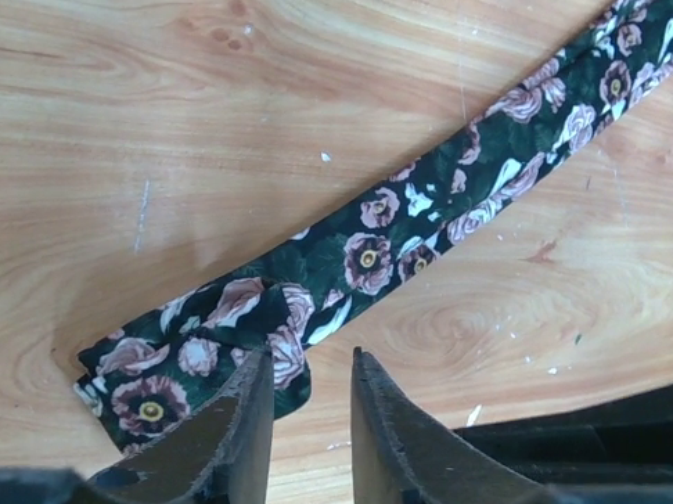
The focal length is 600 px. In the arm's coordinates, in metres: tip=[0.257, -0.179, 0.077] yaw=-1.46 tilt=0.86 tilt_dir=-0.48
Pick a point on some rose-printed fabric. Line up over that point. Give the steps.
Rose-printed fabric: at (578, 83)
Where the gripper would land: (263, 339)
Offset right in the picture ≈ 0.176 m
Offset up in the picture ≈ 0.087 m
Picture right, in the arm's axes = (cos(yaw), sin(yaw)) = (cos(-1.46), sin(-1.46)) = (0.111, -0.994)
Picture up, in the arm's axes = (-sin(yaw), cos(yaw)) = (0.994, 0.111)
Move = offset right × picture right + offset up × picture up = 0.176 × (0.111, -0.994) + 0.087 × (0.994, 0.111) = (0.106, -0.165) m
Target = tip + move = (0.257, -0.179) + (0.106, -0.165) = (0.363, -0.344) m
Distance to move = √(0.106² + (-0.165)²) = 0.196 m
Lined up already (within 0.02 m)? 0.196 ≥ 0.02, so no
